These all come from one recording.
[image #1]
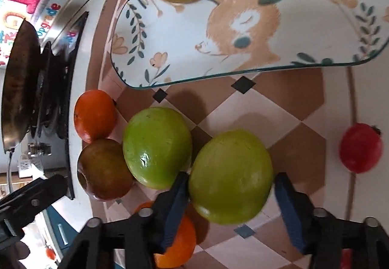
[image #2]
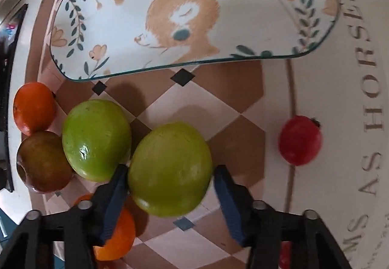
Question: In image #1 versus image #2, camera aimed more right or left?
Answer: left

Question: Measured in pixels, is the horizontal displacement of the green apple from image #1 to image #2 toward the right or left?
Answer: left

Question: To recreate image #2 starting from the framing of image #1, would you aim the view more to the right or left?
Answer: right

